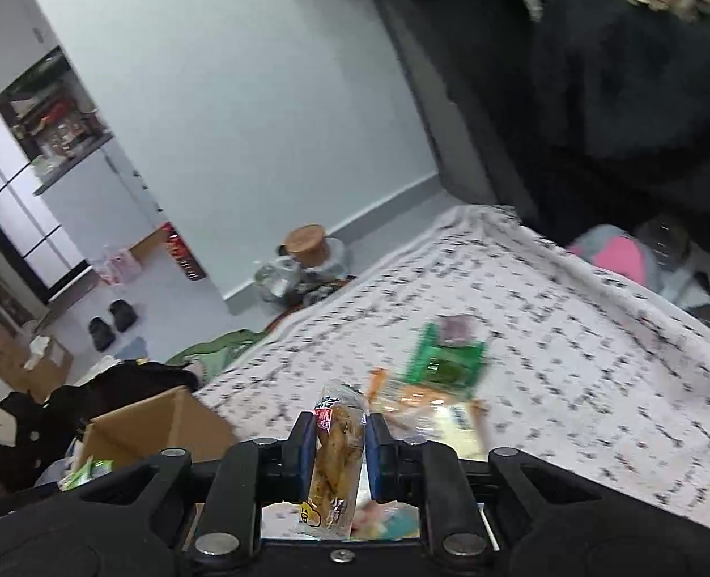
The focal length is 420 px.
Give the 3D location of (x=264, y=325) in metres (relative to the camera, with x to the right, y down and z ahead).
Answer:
(-0.296, 0.118, 1.370)

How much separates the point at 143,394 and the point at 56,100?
90.17 inches

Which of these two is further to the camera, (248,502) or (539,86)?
(539,86)

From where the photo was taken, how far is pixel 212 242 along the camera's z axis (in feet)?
4.565

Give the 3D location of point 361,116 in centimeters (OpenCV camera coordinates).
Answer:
(2.6, -58.8, 136.4)

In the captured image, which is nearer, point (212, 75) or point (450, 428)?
point (450, 428)

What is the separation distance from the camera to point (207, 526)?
2.24 inches

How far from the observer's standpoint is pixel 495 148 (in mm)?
379

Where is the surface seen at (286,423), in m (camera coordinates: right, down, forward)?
(-0.069, 0.136, 0.410)

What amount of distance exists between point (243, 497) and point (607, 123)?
14.22 inches

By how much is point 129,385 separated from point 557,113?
1205mm

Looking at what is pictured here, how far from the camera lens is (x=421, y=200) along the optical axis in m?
1.580

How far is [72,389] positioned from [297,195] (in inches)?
44.69

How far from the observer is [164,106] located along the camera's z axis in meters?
1.113

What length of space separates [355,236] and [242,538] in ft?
4.927

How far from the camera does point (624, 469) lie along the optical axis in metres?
0.234

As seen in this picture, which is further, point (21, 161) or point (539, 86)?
point (21, 161)

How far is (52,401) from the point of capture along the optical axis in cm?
126.2

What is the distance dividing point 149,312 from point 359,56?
4.615ft

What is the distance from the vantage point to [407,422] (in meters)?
0.330

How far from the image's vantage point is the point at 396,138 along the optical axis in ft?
4.732

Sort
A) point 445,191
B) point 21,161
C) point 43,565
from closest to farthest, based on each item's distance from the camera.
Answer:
point 43,565, point 445,191, point 21,161

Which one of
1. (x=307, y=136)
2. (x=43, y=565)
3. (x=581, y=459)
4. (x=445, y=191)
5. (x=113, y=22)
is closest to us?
(x=43, y=565)
